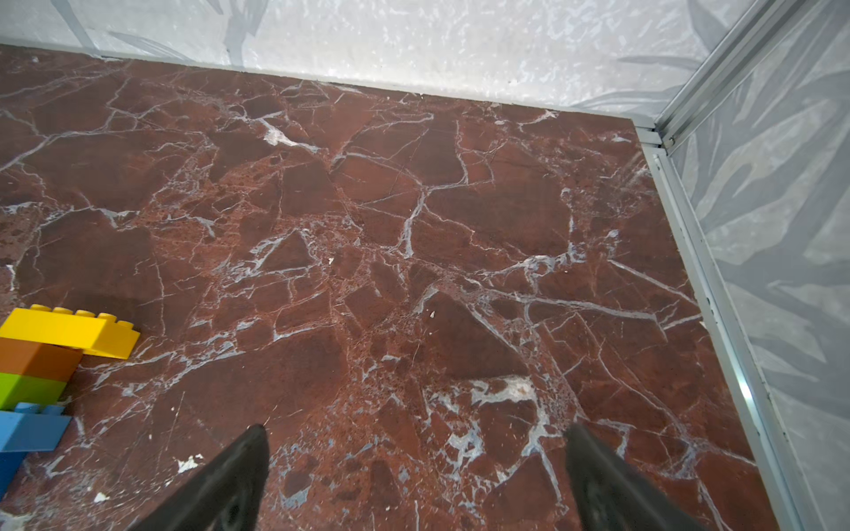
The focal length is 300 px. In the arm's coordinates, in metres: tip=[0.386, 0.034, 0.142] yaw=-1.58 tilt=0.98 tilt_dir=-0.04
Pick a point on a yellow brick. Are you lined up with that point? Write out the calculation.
Yellow brick: at (104, 338)
Going straight down, the gripper lands at: (408, 444)
Gap right in the picture ≈ -0.212 m
Gap up in the picture ≈ 0.057 m
Picture right, in the arm's axes = (cos(yaw), sin(yaw)) = (cos(-1.58), sin(-1.58)) = (-0.009, -1.000)
Picture up, in the arm's axes = (-sin(yaw), cos(yaw)) = (1.000, -0.009)
Move = gap right × picture right + gap up × picture up = -0.212 × (-0.009, -1.000) + 0.057 × (1.000, -0.009) = (0.059, 0.211) m
Target = tip + move = (0.386, 0.034) + (0.059, 0.211) = (0.445, 0.245) m
Length of the move = √(0.059² + 0.211²) = 0.219 m
Lined up (within 0.02 m)? 0.219 ≥ 0.02, so no
